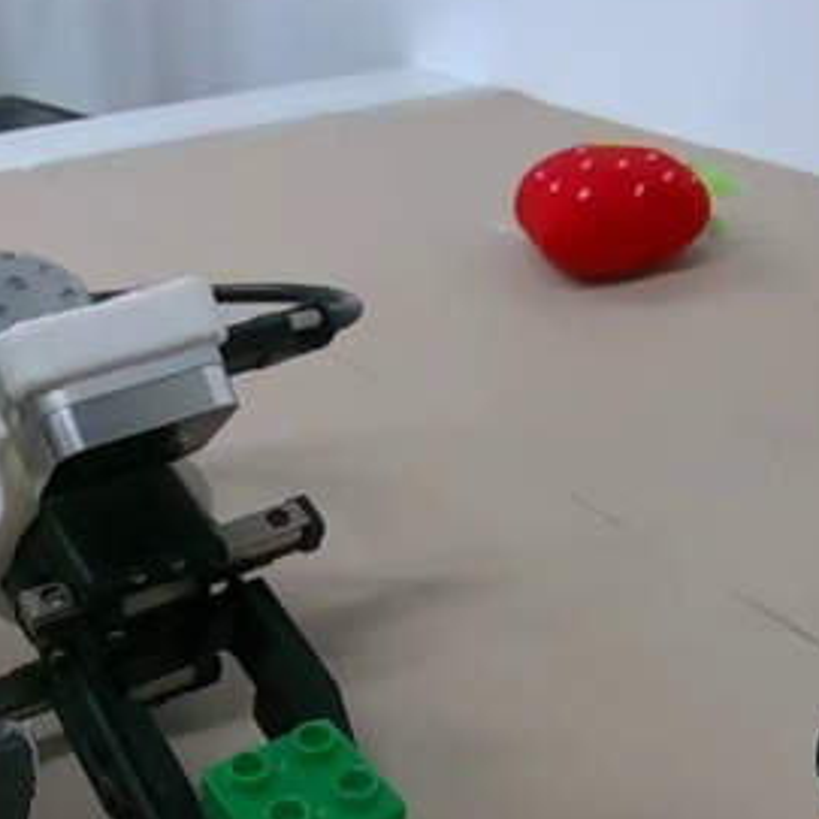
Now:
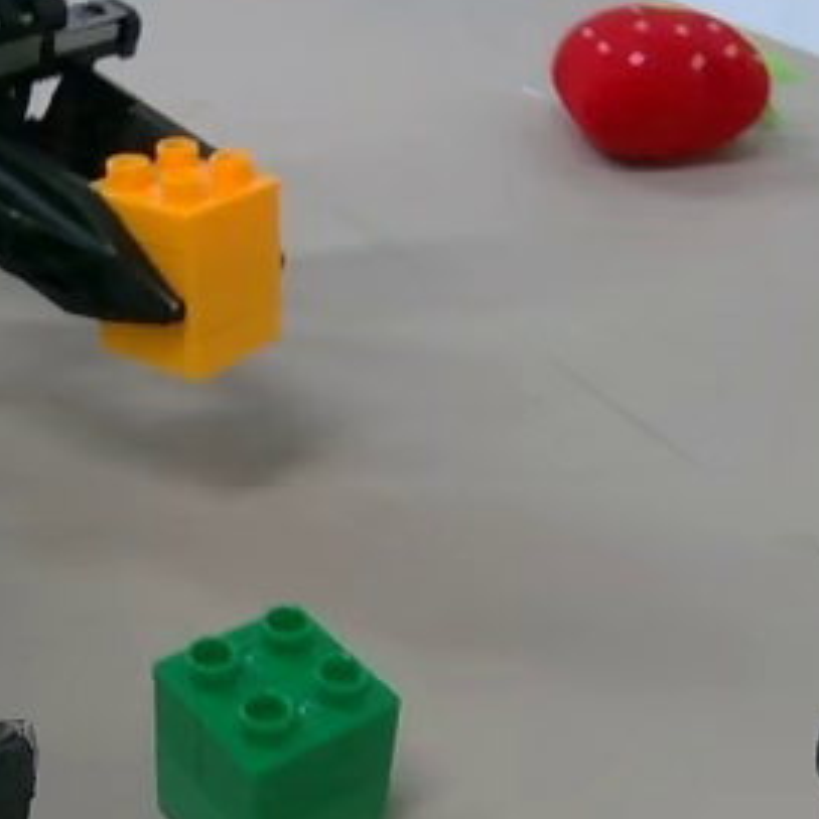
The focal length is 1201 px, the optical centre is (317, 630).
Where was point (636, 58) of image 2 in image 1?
[584, 194]
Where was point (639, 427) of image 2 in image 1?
[601, 519]
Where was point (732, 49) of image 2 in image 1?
[670, 175]
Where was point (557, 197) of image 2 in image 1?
[525, 321]
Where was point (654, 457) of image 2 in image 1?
[615, 543]
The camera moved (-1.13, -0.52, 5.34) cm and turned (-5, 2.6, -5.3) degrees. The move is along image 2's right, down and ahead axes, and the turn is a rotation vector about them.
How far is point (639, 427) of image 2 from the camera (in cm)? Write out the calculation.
Same point in image 1: (601, 519)
Lens distortion: small
Corrected for the turn = (601, 519) rotated by (5, -2.6, 5.3) degrees = (561, 438)
Parallax in x = 561 - 639 = -78 px
Pixels from centre = 561 - 317 = 244 px
Depth = (focal length * move right - pixels from centre * move ahead) / parallax = (1201 * (-1.13) - 244 * 5.34) / (-78) = (-1357.13 - 1302.96) / (-78) = -2660.09 / (-78) = 34.1 cm
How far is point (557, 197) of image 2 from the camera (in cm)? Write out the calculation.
Same point in image 1: (525, 321)
Lens distortion: small
Corrected for the turn = (525, 321) rotated by (5, -2.6, 5.3) degrees = (507, 228)
Parallax in x = 507 - 557 = -50 px
Pixels from centre = 507 - 317 = 190 px
Depth = (focal length * move right - pixels from centre * move ahead) / parallax = (1201 * (-1.13) - 190 * 5.34) / (-50) = (-1357.13 - 1014.6) / (-50) = -2371.73 / (-50) = 47.4 cm
